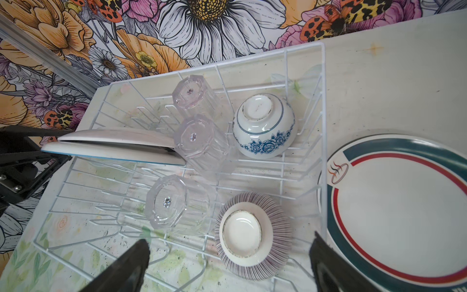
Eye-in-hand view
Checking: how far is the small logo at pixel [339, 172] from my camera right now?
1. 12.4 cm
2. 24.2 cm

2. 24.2 cm

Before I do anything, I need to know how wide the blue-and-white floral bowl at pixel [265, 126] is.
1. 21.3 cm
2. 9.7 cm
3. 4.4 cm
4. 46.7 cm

2. 9.7 cm

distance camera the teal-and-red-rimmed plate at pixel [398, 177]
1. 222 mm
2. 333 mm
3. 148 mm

1. 222 mm

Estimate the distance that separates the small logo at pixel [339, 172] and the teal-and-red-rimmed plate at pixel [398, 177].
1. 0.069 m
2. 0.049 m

1. 0.069 m

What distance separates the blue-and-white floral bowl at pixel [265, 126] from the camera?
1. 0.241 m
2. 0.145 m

1. 0.241 m

